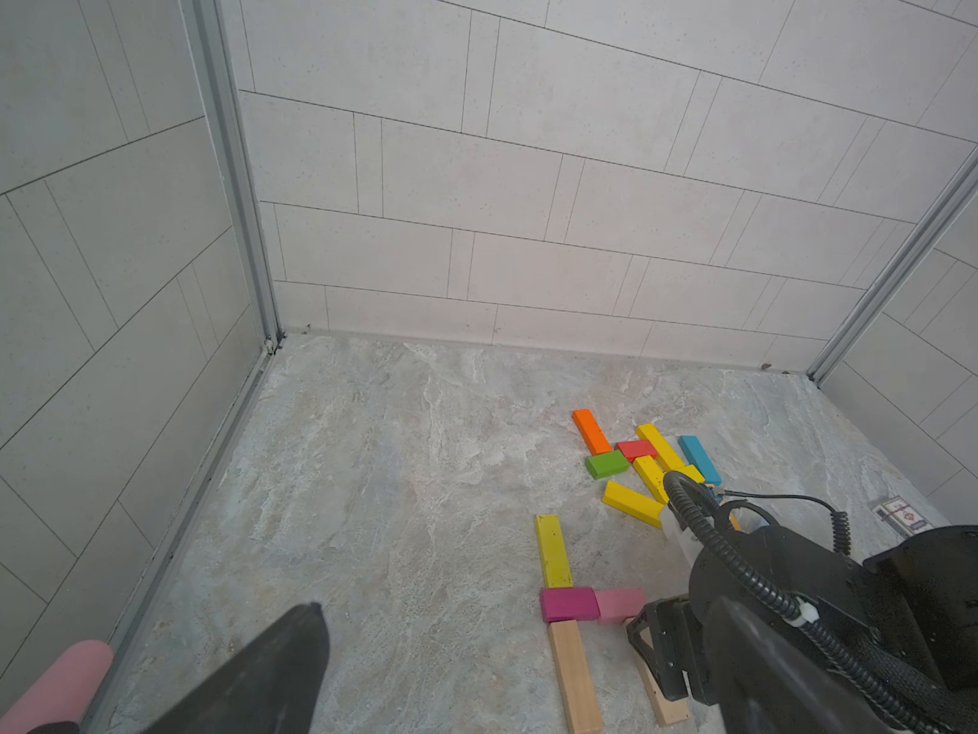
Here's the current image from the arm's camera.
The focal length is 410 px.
Prompt: How far is the magenta block near (567, 604) from where the fingertips are? No need to be exact. Tell me briefly.
Response: My estimate: 38 cm.

